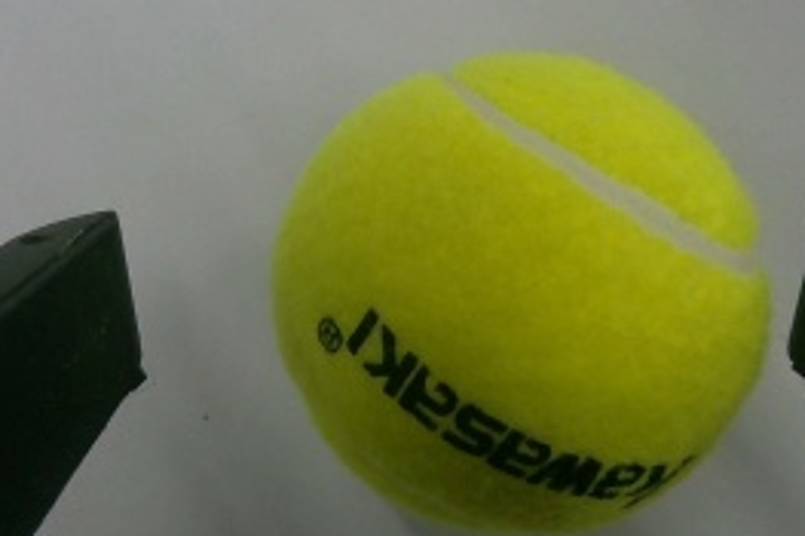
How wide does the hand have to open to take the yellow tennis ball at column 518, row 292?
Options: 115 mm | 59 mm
59 mm
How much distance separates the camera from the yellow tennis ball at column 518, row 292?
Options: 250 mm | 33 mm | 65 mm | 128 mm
65 mm
